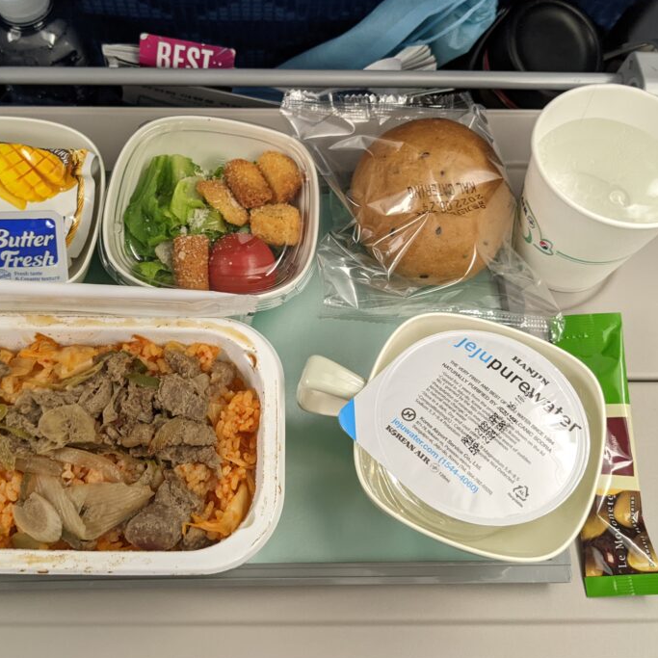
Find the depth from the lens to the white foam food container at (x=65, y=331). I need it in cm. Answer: 37.2 centimetres
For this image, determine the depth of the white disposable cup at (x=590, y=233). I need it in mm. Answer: 352 millimetres
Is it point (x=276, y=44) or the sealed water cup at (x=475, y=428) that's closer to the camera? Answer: the sealed water cup at (x=475, y=428)
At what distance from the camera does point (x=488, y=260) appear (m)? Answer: 0.388 metres
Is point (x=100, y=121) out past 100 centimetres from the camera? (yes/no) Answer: no
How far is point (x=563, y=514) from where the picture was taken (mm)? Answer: 339 millimetres
